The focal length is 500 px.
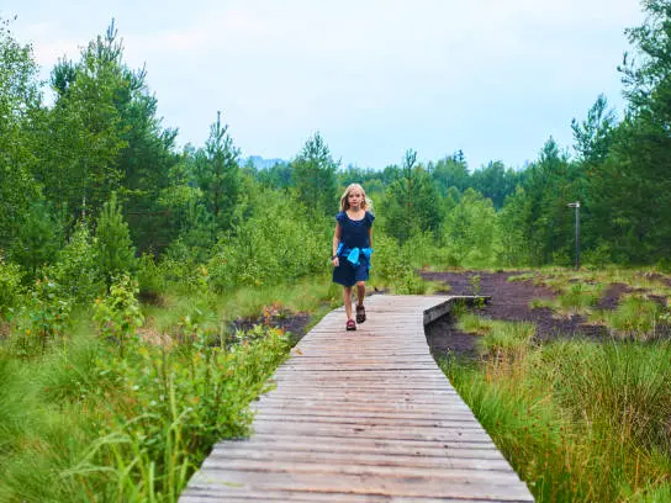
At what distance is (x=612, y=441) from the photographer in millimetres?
3972

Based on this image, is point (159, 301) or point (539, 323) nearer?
point (539, 323)

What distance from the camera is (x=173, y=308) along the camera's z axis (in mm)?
10345

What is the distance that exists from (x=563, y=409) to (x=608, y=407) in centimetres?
47

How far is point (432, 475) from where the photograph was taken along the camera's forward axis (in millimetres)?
2526

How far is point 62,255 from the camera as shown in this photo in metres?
11.7

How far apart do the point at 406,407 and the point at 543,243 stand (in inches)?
1404

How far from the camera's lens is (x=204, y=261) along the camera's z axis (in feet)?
60.2

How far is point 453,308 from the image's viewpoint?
35.9 ft

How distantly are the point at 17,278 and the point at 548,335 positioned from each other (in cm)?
1105

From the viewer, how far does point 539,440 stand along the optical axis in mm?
3542

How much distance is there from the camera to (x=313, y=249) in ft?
49.6

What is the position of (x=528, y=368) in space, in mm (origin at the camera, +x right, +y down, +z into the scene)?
(2025, 1222, 5181)

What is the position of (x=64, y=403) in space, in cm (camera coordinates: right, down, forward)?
(-247, 139, 463)

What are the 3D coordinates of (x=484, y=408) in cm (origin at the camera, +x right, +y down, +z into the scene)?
(120, 127, 400)

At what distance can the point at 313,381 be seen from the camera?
14.3ft

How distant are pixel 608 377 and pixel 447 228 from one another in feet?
155

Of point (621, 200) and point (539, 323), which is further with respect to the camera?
point (621, 200)

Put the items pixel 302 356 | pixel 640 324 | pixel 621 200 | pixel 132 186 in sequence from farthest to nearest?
pixel 621 200 > pixel 132 186 > pixel 640 324 > pixel 302 356

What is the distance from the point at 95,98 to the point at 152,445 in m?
21.5

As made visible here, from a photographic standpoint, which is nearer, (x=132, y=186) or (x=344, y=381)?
(x=344, y=381)

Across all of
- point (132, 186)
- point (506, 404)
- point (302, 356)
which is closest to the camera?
point (506, 404)

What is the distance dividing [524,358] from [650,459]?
1.76m
